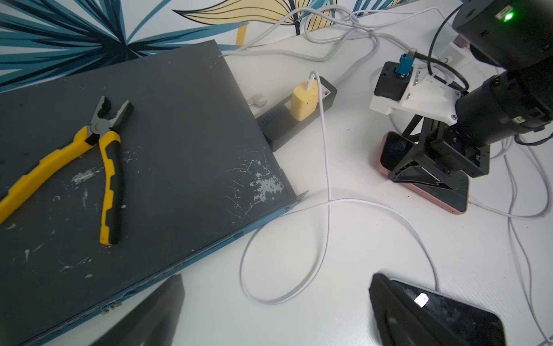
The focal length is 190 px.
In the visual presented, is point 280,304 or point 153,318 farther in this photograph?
point 280,304

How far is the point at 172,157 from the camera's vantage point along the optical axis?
0.803 feet

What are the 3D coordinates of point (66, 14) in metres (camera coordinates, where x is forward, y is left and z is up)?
(0.261, 0.283, 0.199)

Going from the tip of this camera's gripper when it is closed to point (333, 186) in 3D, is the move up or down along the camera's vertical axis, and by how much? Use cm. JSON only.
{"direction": "up", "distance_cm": 2.9}

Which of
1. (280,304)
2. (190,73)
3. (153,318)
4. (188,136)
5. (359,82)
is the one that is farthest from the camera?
(359,82)

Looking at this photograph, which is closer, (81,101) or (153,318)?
(153,318)

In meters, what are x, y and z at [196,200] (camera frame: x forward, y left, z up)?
(0.230, 0.094, -0.032)

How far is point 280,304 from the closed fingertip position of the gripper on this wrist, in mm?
172

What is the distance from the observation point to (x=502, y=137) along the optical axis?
0.195 metres

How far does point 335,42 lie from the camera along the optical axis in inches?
17.52

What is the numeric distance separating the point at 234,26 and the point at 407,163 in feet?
1.262

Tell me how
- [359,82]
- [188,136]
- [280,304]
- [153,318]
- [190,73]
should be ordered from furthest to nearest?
[359,82]
[190,73]
[188,136]
[280,304]
[153,318]

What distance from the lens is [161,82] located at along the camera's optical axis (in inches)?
11.08

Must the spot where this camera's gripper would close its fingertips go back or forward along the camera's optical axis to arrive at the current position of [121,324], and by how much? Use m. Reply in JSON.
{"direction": "back", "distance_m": 0.031}

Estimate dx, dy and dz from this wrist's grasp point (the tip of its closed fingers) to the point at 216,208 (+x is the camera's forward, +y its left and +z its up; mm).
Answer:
(134, 71, 10)

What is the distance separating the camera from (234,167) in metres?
0.249

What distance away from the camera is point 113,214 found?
0.203 metres

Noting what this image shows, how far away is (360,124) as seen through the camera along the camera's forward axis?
1.164 ft

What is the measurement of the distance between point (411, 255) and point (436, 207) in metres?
0.089

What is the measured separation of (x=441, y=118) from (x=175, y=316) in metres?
0.289

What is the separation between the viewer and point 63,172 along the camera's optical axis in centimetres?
22.5

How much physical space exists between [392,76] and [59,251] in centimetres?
39.9

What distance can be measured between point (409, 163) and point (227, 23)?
0.390 meters

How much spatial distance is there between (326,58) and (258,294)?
428 millimetres

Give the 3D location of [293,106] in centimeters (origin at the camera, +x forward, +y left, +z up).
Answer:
(29.4, -2.7, 9.3)

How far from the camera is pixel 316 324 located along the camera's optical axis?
23.0 cm
